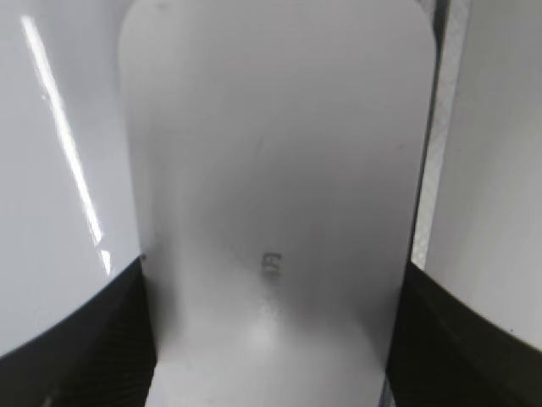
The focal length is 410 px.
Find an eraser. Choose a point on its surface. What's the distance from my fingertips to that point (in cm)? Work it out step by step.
Where the fingertips would meet: pixel (268, 275), depth ≈ 12.1 cm
Eraser: pixel (271, 204), depth ≈ 9.6 cm
Forward = object depth − fingertip depth = 9.6 − 12.1 = -2.5 cm
Right of the fingertips ≈ 0.1 cm
Down from the fingertips ≈ -2.2 cm
Straight-line distance = √(forward² + right² + down²) = √((-2.5)² + 0.1² + (-2.2)²) = 3.3 cm
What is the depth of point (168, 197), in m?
0.097
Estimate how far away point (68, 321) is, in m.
0.082
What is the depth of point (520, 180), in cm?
13.4
